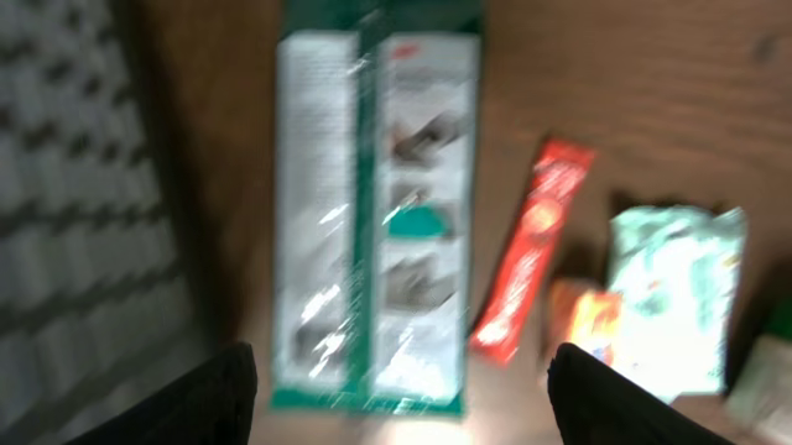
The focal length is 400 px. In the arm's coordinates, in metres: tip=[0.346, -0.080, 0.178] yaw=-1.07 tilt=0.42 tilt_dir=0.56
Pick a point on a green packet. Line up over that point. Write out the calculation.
Green packet: at (378, 56)
Going straight down, the gripper lands at: (404, 264)
Offset right in the image ≈ -0.018 m
Offset up in the image ≈ 0.136 m
Image right, in the arm's axes = (cos(yaw), sin(yaw)) = (cos(-1.07), sin(-1.07)) = (0.480, -0.877)
Image up, in the arm's axes = (-sin(yaw), cos(yaw)) = (0.877, 0.480)
Move = offset right * image right + offset up * image up = -0.018 * (0.480, -0.877) + 0.136 * (0.877, 0.480) = (0.111, 0.081) m
Goal = tip + move = (0.346, -0.080) + (0.111, 0.081) = (0.457, 0.001) m
Distance to move = sqrt(0.111^2 + 0.081^2) = 0.137 m
Already lined up (within 0.02 m)? 0.137 >= 0.02, so no
